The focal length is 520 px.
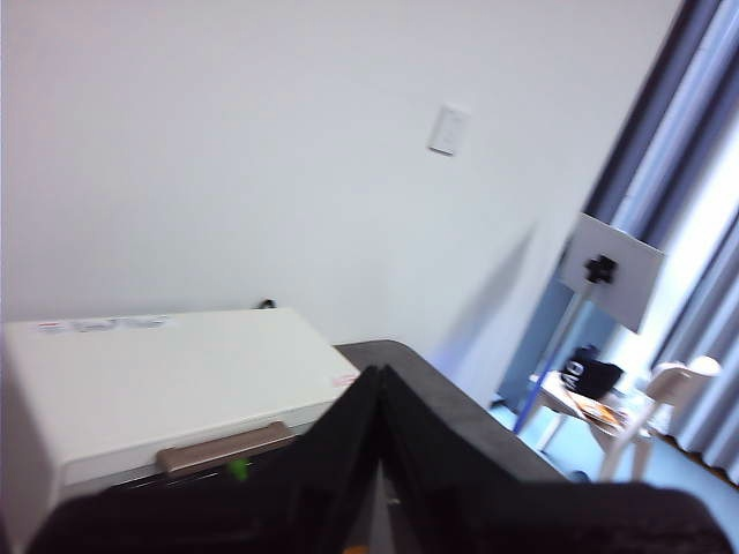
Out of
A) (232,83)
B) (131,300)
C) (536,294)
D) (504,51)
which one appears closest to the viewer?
(232,83)

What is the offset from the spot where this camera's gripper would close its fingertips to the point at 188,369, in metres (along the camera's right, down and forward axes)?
(-0.202, 0.069, 0.435)

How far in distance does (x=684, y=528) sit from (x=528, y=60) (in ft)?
3.98

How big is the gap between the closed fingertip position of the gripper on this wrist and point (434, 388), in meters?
1.04

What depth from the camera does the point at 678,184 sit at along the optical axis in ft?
9.93

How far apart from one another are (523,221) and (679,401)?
0.95m

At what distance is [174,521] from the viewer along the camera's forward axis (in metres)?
0.05

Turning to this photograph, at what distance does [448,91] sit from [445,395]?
621 mm

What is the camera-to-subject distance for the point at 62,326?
0.55 metres

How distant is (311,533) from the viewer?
62 millimetres

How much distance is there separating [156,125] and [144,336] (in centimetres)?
29.3

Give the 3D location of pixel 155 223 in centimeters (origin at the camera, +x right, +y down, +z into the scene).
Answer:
(-32.2, -7.9, 76.1)

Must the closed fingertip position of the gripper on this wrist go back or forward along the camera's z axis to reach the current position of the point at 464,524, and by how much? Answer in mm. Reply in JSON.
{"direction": "back", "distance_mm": 71}

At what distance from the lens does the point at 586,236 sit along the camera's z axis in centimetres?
140.5

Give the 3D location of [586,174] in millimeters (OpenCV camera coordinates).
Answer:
(601, -298, 1522)

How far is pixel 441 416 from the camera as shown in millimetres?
1040

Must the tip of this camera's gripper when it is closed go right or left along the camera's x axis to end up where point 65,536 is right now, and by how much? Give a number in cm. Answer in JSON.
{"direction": "left", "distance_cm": 3.2}

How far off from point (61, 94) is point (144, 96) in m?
0.09

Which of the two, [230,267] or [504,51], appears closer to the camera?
[230,267]

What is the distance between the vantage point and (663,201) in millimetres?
3081

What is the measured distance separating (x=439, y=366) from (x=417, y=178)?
0.64 metres

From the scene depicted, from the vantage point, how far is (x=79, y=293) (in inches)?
29.17

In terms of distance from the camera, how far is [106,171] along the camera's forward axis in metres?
0.69

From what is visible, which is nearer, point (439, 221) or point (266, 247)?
point (266, 247)

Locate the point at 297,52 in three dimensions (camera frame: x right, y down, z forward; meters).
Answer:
(-0.119, -0.333, 0.778)

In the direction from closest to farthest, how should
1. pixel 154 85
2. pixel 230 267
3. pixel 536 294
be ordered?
pixel 154 85
pixel 230 267
pixel 536 294

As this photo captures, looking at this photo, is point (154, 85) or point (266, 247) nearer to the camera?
point (154, 85)
